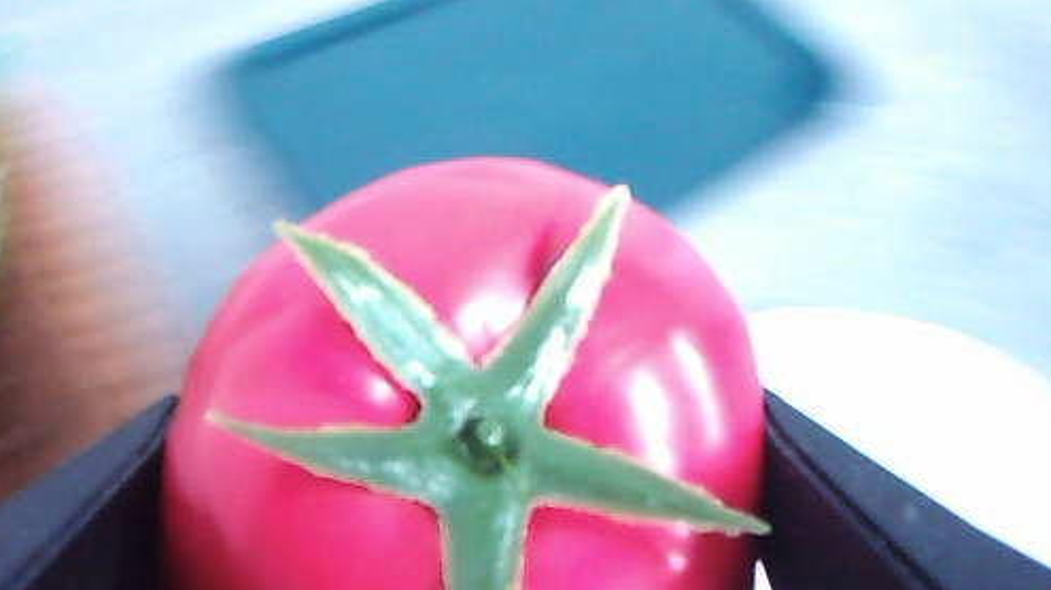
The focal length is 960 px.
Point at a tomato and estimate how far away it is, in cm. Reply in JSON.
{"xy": [313, 582], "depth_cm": 9.4}
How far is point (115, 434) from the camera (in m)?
0.110
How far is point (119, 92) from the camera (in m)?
0.397
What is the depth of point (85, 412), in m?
0.285
